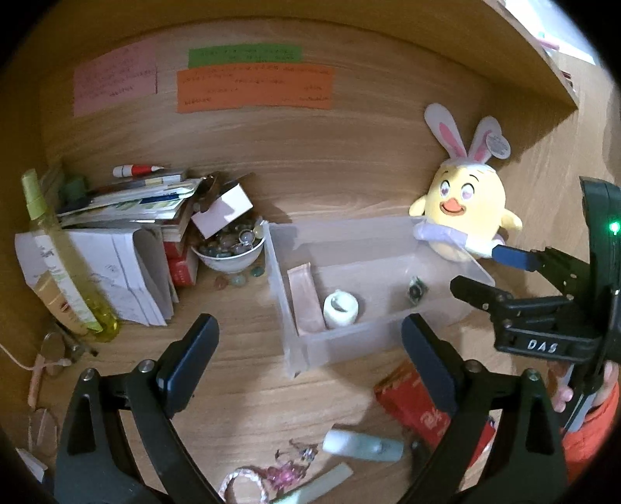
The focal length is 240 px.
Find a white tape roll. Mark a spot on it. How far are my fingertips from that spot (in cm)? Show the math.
Where the fingertips would meet: at (309, 313), depth ≈ 13.1 cm
White tape roll: at (339, 305), depth ≈ 26.3 cm
Ahead = object depth - fingertip depth = 26.3 - 13.1 = 13.2 cm
Right of the fingertips ≈ 3.4 cm
Down from the fingertips ≈ 2.7 cm
Distance = √(ahead² + right² + down²) = √(13.2² + 3.4² + 2.7²) = 13.9 cm
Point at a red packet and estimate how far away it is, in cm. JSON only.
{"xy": [402, 392], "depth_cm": 17.7}
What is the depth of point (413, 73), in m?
0.28
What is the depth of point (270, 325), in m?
0.26
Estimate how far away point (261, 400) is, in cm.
19.1
